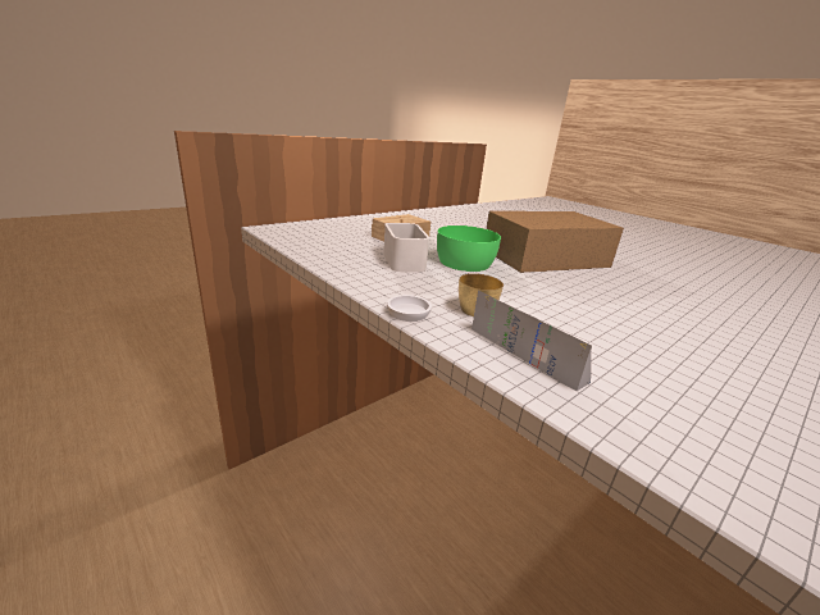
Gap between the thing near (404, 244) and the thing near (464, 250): 24 mm
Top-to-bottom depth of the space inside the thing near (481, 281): 37 mm
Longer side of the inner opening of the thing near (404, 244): 87 mm
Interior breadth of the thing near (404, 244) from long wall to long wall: 49 mm
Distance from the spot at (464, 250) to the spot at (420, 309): 166 mm
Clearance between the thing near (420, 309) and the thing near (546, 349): 51 mm
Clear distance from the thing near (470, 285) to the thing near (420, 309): 36 mm
